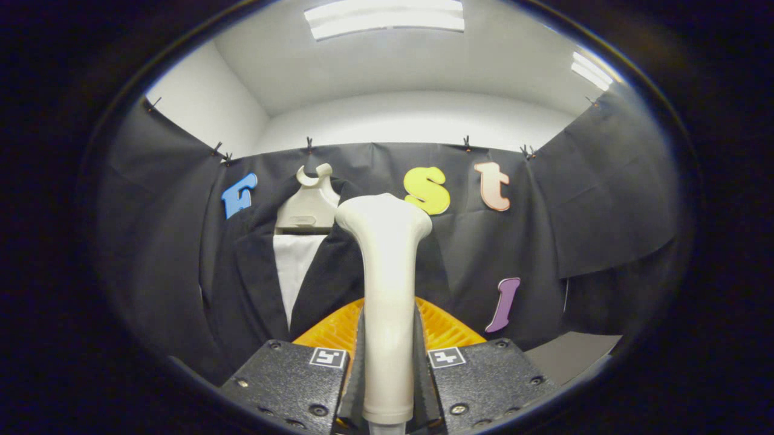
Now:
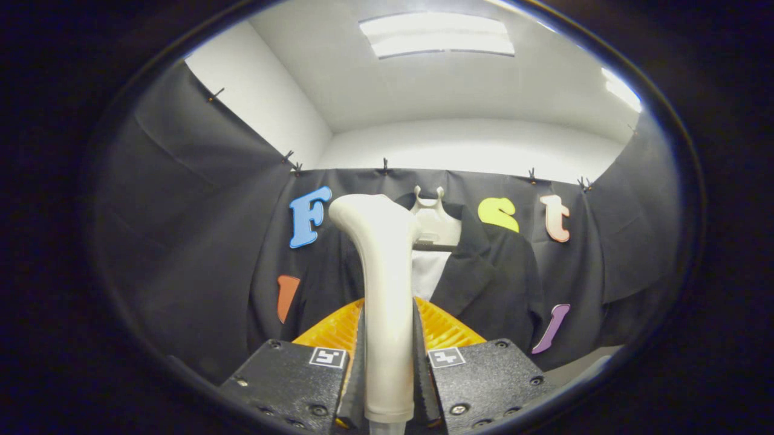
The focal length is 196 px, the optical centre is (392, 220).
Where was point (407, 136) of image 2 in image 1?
[338, 113]
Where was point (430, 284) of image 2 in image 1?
[298, 264]
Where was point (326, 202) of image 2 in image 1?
[253, 188]
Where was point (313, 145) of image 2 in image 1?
[246, 132]
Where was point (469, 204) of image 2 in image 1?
[393, 176]
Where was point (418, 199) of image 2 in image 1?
[301, 179]
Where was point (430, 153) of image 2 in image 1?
[360, 128]
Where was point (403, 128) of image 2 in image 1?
[335, 105]
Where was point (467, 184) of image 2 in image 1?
[392, 155]
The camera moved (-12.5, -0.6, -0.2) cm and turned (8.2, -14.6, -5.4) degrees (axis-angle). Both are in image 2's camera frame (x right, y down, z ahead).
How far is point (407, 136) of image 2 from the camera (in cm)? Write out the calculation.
In image 1: (338, 113)
Lens distortion: too large to triangulate
Depth by eye: about 160.5 cm
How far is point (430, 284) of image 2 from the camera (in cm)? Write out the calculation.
In image 1: (298, 264)
Lens distortion: too large to triangulate
Depth by eye: about 25.3 cm
